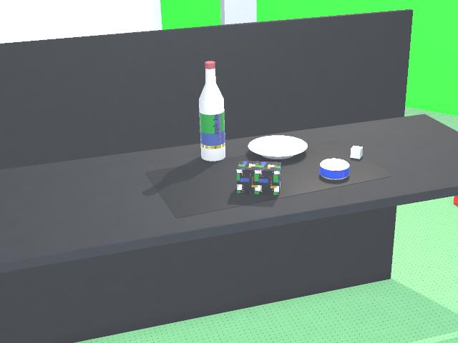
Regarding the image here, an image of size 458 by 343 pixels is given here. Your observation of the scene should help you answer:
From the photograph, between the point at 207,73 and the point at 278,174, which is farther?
the point at 207,73

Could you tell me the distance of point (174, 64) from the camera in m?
2.22

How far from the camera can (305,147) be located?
206.9 centimetres

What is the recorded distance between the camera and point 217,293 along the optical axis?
262.5 cm

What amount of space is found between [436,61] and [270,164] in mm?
3353

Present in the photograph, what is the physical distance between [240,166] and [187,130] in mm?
557

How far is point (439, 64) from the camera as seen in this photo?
4.77m

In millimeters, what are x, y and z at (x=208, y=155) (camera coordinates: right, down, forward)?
(-63, -50, 2041)

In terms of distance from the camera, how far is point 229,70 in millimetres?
2290

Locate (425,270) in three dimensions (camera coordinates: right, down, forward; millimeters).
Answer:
(864, 436, 2920)

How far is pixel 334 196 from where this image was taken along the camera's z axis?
1.79m

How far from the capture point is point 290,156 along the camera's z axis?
2.04 metres

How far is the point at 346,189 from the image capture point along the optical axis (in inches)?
72.20

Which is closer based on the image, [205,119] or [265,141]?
[205,119]

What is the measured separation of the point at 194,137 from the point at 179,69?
0.25 m

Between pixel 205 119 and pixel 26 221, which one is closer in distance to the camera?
pixel 26 221

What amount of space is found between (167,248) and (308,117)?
0.72 m
